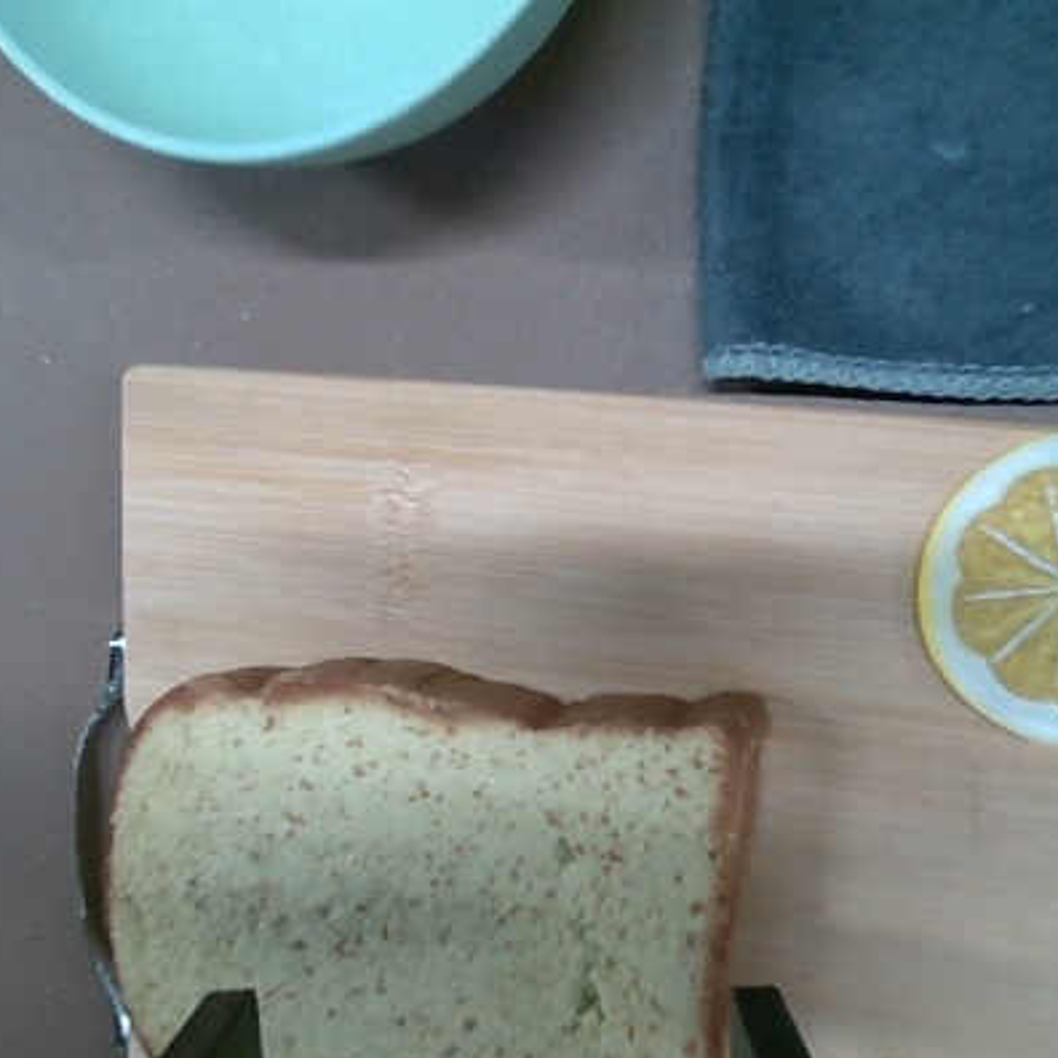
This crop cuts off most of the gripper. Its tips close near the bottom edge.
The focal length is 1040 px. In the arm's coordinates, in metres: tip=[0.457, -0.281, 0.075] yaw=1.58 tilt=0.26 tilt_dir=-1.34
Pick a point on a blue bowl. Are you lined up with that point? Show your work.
Blue bowl: pixel (233, 81)
Where the gripper would land: (569, 898)
Offset right in the picture ≈ -0.068 m
Offset up in the picture ≈ 0.163 m
Picture right, in the arm's axes = (cos(yaw), sin(yaw)) = (cos(1.58), sin(1.58)) = (-0.009, 1.000)
Picture up, in the arm's axes = (-sin(yaw), cos(yaw)) = (-1.000, -0.009)
Move = offset right · picture right + offset up · picture up = -0.068 · (-0.009, 1.000) + 0.163 · (-1.000, -0.009) = (-0.162, -0.069) m
Goal = tip + move = (0.457, -0.281) + (-0.162, -0.069) = (0.295, -0.350) m
Distance to move = √((-0.162)² + (-0.069)²) = 0.176 m
Lined up (within 0.02 m)? 0.176 ≥ 0.02, so no
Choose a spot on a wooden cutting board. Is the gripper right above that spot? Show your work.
Wooden cutting board: pixel (995, 920)
Where the gripper would land: (569, 898)
Offset right in the picture ≈ 0.084 m
Offset up in the picture ≈ -0.004 m
Picture right, in the arm's axes = (cos(yaw), sin(yaw)) = (cos(1.58), sin(1.58)) = (-0.009, 1.000)
Picture up, in the arm's axes = (-sin(yaw), cos(yaw)) = (-1.000, -0.009)
Move = offset right · picture right + offset up · picture up = 0.084 · (-0.009, 1.000) + (-0.004) · (-1.000, -0.009) = (0.003, 0.084) m
Goal = tip + move = (0.457, -0.281) + (0.003, 0.084) = (0.460, -0.197) m
Distance to move = √(0.003² + 0.084²) = 0.084 m
Lined up (within 0.02 m)? 0.084 ≥ 0.02, so no
